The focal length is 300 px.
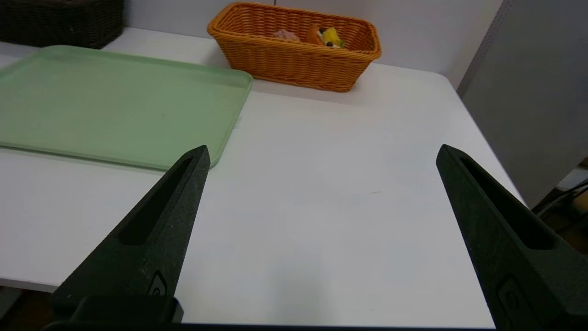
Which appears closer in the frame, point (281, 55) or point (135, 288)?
point (135, 288)

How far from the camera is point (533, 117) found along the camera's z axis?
84.2cm

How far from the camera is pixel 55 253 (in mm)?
265

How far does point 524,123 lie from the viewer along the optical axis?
2.816 ft

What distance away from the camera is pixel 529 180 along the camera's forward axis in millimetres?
993

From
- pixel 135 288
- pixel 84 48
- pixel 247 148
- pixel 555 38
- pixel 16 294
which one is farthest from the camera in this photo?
pixel 555 38

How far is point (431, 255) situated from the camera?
0.307 m

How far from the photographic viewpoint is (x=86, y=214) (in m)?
0.297

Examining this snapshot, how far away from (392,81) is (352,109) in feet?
0.538

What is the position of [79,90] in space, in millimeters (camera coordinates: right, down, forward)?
(-330, -117, 449)

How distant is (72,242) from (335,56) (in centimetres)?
41.9

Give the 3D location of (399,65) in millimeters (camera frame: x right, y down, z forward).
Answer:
(231, -229, 667)

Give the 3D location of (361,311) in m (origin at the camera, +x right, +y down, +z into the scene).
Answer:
(0.056, 0.125, 0.258)

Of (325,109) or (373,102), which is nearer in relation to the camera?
(325,109)

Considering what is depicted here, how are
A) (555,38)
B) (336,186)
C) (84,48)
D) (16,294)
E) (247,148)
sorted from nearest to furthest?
(16,294) < (336,186) < (247,148) < (84,48) < (555,38)

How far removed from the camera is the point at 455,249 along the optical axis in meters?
0.316

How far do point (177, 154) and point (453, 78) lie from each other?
62.5 centimetres

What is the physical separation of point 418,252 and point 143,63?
533 millimetres

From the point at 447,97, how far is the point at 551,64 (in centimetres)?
40.6

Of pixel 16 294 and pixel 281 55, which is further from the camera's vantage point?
pixel 281 55

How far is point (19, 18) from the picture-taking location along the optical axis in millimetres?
503

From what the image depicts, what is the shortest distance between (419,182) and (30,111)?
52.9cm

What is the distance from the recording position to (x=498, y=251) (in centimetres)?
7.9
